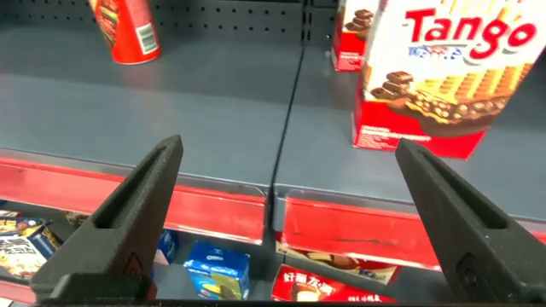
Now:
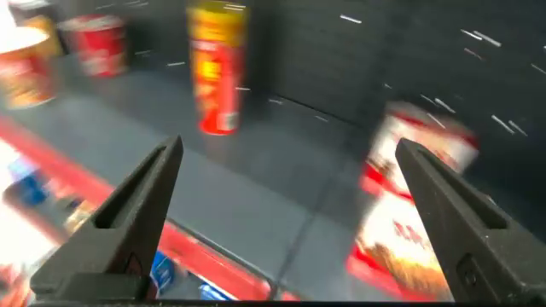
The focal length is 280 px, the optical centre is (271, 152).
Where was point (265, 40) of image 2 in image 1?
out of view
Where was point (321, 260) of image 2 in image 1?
[317, 146]
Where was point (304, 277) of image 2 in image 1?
[303, 168]
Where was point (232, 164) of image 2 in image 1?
[170, 86]
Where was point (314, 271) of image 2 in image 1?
[313, 159]
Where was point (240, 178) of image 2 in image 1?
[184, 96]
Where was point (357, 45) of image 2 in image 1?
out of view
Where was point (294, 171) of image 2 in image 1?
[251, 74]
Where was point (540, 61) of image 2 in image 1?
out of view
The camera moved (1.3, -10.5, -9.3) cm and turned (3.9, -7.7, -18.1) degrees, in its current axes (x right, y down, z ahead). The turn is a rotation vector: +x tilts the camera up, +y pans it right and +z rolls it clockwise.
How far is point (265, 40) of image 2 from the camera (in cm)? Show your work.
Same point in image 1: out of view, so can't triangulate
Estimated depth ≈ 51.0 cm
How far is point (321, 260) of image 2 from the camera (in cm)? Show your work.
Same point in image 1: (317, 146)
Lens distortion: small
Corrected for the turn = (317, 146) rotated by (-3.9, 7.7, 18.1) degrees = (353, 186)
Shift in y = 186 - 260 = -74 px
Pixels from centre = 186 - 152 = 34 px
Depth = (focal length * move down - pixels from centre * move ahead) / shift = (280 * (-10.5) - 34 * (-9.3)) / (-74) = (-2940 - (-316.2)) / (-74) = -2623.8 / (-74) = 35.5 cm
